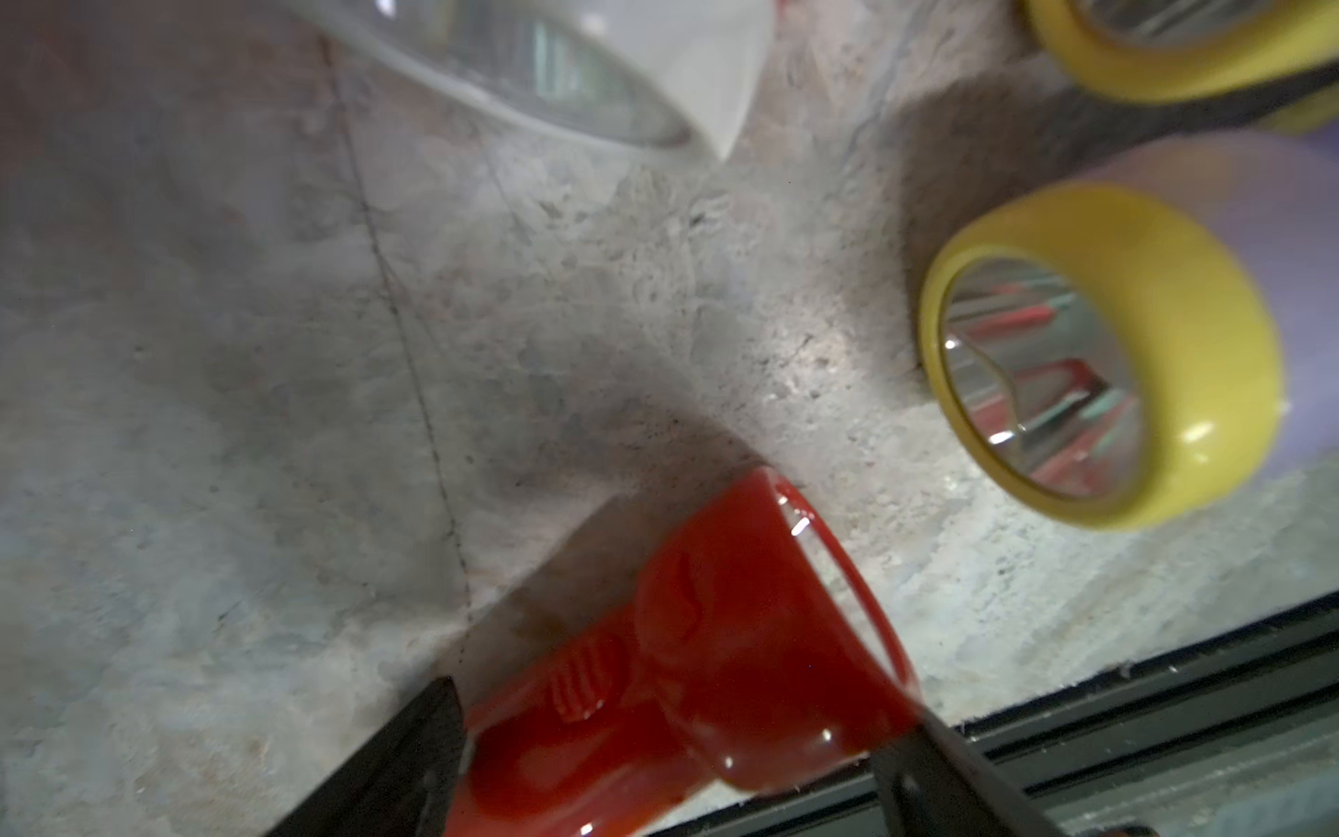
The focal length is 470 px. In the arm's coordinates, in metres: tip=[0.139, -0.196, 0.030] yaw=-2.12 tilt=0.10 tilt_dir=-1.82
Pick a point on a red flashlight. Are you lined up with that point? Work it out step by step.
Red flashlight: pixel (725, 653)
Where the gripper would land: (661, 692)
Offset right in the image ≈ 0.009 m
Offset up in the image ≈ 0.021 m
Image right, in the arm's axes = (cos(yaw), sin(yaw)) = (cos(-2.12), sin(-2.12)) = (-0.522, -0.853)
Image up, in the arm's axes = (-sin(yaw), cos(yaw)) = (0.853, -0.522)
Move = offset right × image right + offset up × image up = 0.009 × (-0.522, -0.853) + 0.021 × (0.853, -0.522) = (0.013, -0.019) m
Target = tip + move = (0.139, -0.196) + (0.013, -0.019) = (0.152, -0.215) m
Length of the move = √(0.013² + (-0.019)²) = 0.023 m
Lined up (within 0.02 m)? 0.023 ≥ 0.02, so no
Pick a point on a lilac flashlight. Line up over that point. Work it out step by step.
Lilac flashlight: pixel (1159, 362)
Where the gripper would land: (661, 692)
Offset right in the image ≈ 0.063 m
Offset up in the image ≈ 0.067 m
Image right, in the arm's axes = (cos(yaw), sin(yaw)) = (cos(-2.12), sin(-2.12)) = (-0.522, -0.853)
Image up, in the arm's axes = (-sin(yaw), cos(yaw)) = (0.853, -0.522)
Move = offset right × image right + offset up × image up = 0.063 × (-0.522, -0.853) + 0.067 × (0.853, -0.522) = (0.024, -0.089) m
Target = tip + move = (0.139, -0.196) + (0.024, -0.089) = (0.163, -0.285) m
Length of the move = √(0.024² + (-0.089)²) = 0.092 m
Lined up before moving (within 0.02 m)? 0.092 ≥ 0.02, so no
